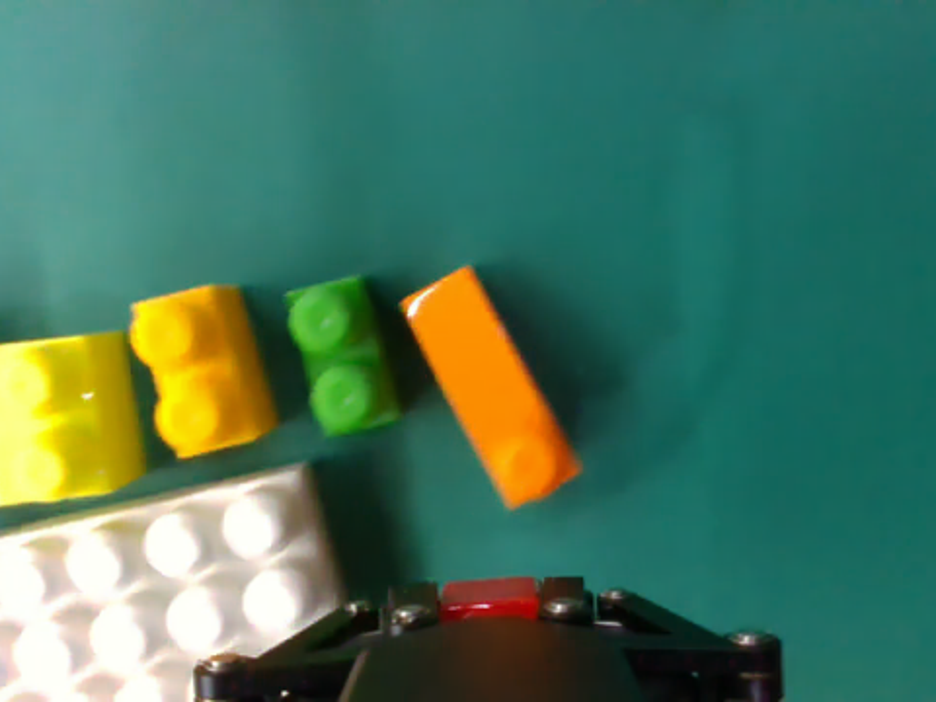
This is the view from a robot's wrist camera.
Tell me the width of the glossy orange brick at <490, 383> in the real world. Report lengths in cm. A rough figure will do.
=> roughly 3 centimeters
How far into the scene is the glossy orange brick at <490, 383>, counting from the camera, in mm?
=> roughly 350 millimeters
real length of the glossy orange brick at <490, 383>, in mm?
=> roughly 99 millimeters
